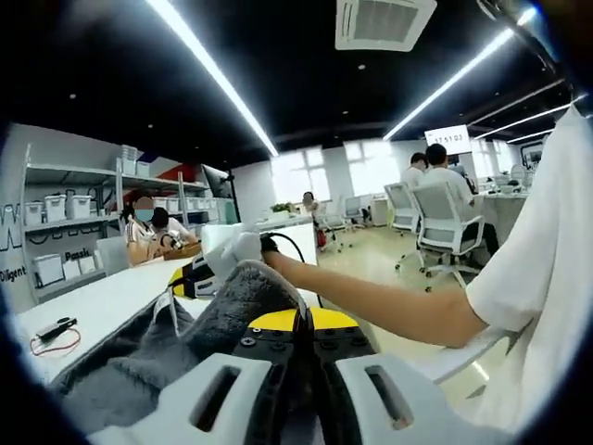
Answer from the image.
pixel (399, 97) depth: 279.4 cm
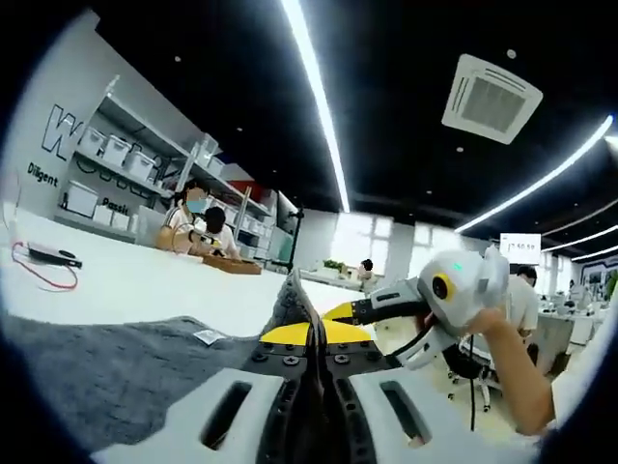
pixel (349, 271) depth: 356.5 cm
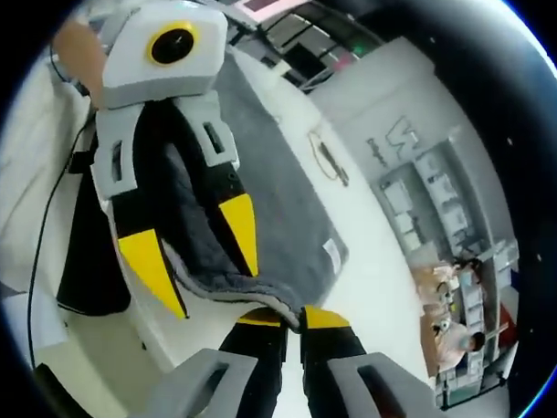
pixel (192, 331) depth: 10.8 cm
